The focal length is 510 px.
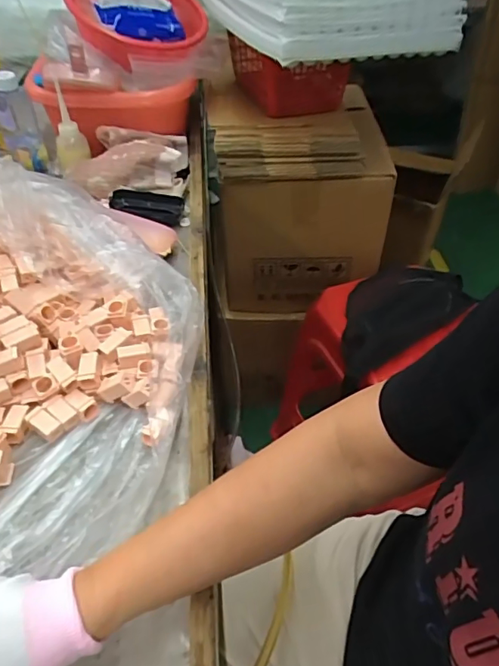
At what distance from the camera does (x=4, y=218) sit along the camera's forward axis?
24.75 inches

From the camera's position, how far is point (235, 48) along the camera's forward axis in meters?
0.940

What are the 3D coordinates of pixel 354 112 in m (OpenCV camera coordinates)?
(0.226, -0.477, 1.074)

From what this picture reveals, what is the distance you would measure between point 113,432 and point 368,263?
0.649 meters

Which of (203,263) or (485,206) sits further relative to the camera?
(485,206)

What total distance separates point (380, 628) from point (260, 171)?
27.08 inches

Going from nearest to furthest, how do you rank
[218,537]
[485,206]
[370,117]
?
[218,537] < [370,117] < [485,206]

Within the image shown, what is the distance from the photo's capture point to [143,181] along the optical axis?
79.7 cm

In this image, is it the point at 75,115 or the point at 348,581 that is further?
the point at 75,115

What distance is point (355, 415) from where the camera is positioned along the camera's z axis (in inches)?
14.98

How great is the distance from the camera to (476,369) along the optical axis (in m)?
0.293

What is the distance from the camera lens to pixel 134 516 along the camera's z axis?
0.465 meters

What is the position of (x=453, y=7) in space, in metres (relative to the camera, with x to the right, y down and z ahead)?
(0.291, -0.467, 0.700)

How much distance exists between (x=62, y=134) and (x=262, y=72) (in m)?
0.419

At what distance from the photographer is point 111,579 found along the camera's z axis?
1.154ft

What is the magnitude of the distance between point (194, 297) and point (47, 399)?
0.649 ft

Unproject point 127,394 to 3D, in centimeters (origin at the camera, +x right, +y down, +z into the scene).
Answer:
(-12.7, 6.5, 54.4)

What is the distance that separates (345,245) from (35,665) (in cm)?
81.8

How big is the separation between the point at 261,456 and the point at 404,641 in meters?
0.151

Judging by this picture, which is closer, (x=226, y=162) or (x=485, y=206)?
(x=226, y=162)

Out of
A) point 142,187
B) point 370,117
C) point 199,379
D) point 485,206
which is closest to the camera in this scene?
point 199,379

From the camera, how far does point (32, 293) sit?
0.611 metres

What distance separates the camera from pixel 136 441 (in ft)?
1.718
